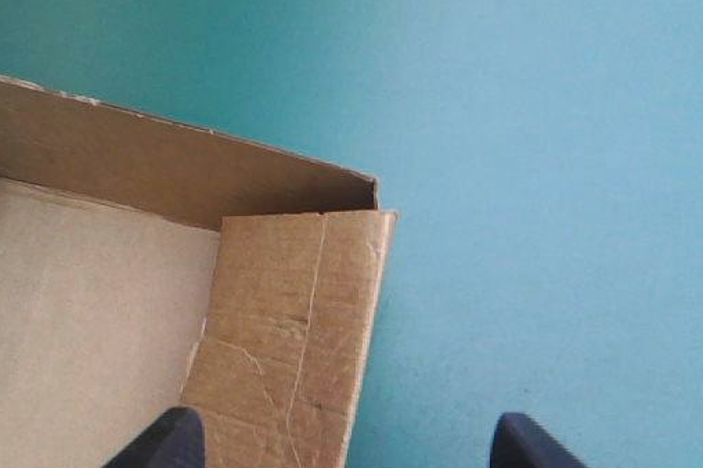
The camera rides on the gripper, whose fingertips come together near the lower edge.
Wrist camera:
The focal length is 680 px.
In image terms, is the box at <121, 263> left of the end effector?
Yes
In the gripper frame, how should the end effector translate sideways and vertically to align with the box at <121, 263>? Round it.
11 cm to the left and 4 cm down
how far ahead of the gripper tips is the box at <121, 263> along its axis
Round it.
22 cm
